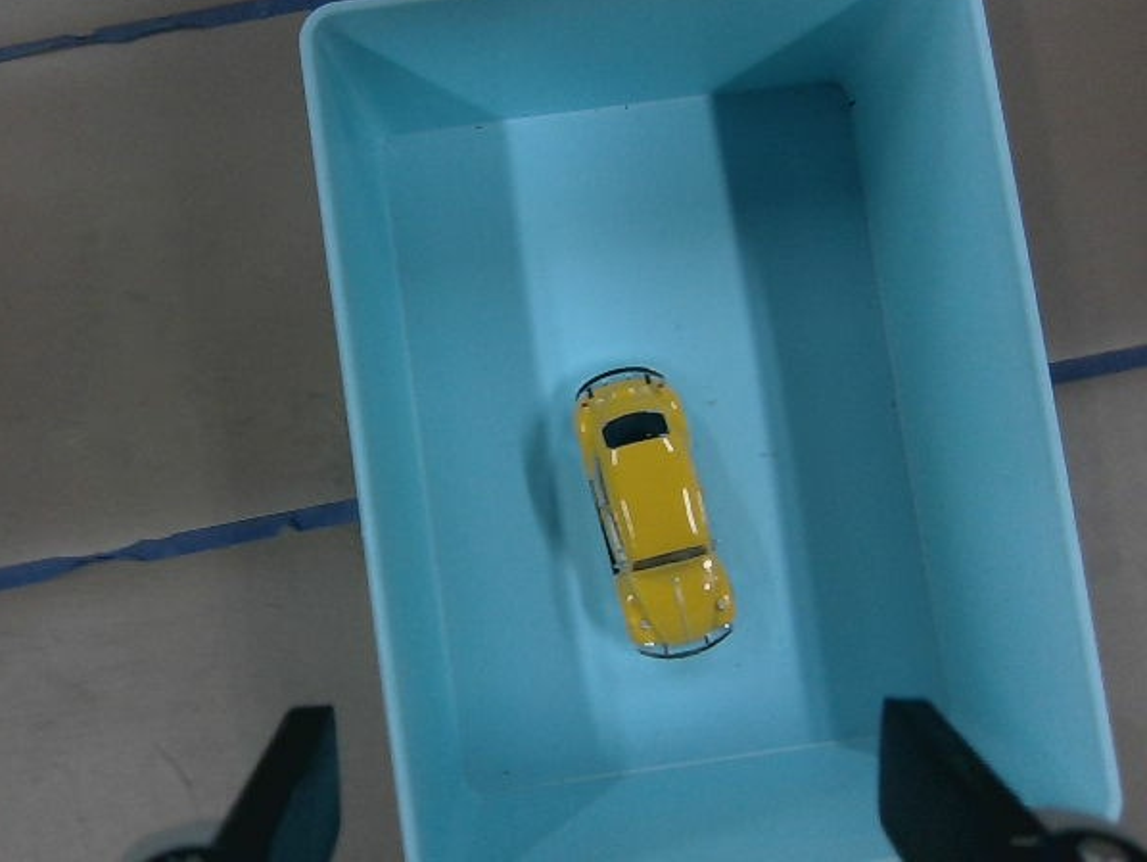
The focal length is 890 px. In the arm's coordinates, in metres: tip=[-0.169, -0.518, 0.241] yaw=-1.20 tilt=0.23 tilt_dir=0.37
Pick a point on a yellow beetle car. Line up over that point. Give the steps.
Yellow beetle car: pixel (633, 434)
Spot straight below the gripper: (567, 603)
Gap right in the image ≈ 0.027 m
Gap up in the image ≈ 0.072 m
Image right, in the arm's axes = (cos(yaw), sin(yaw)) = (cos(-1.20), sin(-1.20)) = (0.362, -0.932)
Image up, in the arm's axes = (-sin(yaw), cos(yaw)) = (0.932, 0.362)
Move = gap right × image right + gap up × image up = 0.027 × (0.362, -0.932) + 0.072 × (0.932, 0.362) = (0.077, 0.001) m
Goal = tip + move = (-0.169, -0.518) + (0.077, 0.001) = (-0.092, -0.517) m
Distance to move = √(0.077² + 0.001²) = 0.077 m
Lined up before moving (within 0.02 m)? 0.077 ≥ 0.02, so no
